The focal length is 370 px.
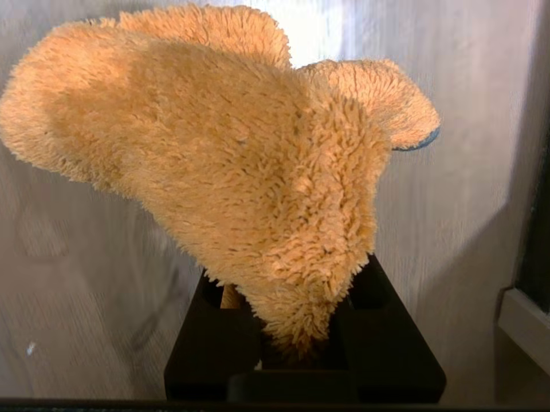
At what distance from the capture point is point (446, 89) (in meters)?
0.382

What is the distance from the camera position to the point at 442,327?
20.17 inches

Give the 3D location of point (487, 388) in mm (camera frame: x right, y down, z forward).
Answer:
(328, 283, 584)

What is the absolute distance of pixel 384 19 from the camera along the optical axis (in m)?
0.343

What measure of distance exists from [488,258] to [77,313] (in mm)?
499

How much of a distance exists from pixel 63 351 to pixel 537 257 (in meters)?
0.569

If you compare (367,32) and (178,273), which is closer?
(367,32)

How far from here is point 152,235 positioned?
15.02 inches

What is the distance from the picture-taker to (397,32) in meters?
0.350

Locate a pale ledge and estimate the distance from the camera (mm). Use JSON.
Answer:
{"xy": [549, 336], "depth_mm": 425}

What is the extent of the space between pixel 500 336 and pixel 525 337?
84 mm

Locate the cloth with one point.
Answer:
(229, 159)

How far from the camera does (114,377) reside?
44.6 cm

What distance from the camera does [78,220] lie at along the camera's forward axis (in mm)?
359

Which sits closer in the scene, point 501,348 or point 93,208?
point 93,208

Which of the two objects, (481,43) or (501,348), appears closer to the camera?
(481,43)

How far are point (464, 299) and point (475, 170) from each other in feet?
0.590

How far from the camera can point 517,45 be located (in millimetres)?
371

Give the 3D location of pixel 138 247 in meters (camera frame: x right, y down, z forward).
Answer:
(-0.147, 0.043, 0.383)
